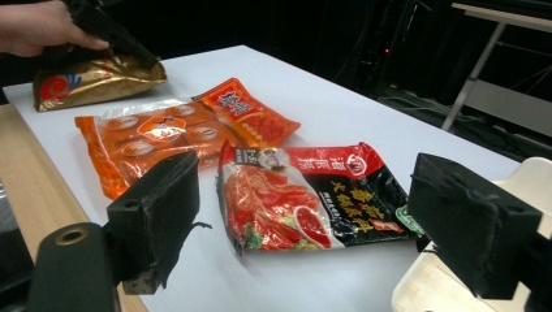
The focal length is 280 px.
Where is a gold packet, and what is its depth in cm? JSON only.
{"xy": [98, 81], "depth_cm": 42.5}
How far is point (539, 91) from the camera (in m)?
1.509
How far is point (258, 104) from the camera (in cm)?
45.8
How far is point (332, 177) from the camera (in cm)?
32.4
